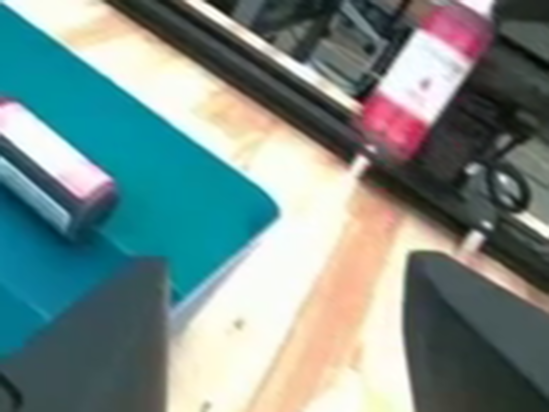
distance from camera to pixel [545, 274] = 0.76m.
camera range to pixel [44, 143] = 0.43m.
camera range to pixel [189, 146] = 0.44m.
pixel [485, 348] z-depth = 0.08m.
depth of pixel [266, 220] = 0.43m.
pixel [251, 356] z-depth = 0.45m.
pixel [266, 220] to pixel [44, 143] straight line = 0.11m.
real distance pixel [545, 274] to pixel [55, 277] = 0.47m.
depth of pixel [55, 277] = 0.41m.
